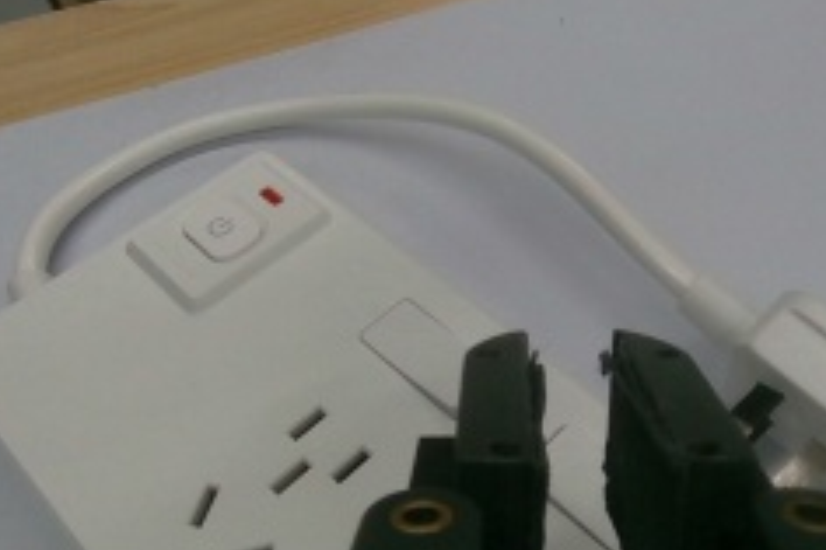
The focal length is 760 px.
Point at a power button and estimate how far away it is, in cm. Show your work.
Position in the image: (225, 229)
Edges: (200, 249), (242, 207)
Size in pixels = √((242 − 200)² + (249 − 207)²) = 59 px
Real size ≈ 1.4 cm
Distance = focal length × real size / size in pixels = 760 × 1.4 / 59 = 18.0 cm
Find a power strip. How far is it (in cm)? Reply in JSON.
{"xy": [208, 387], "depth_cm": 15.0}
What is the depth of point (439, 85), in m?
0.242
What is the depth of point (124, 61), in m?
0.280
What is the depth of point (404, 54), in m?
0.251
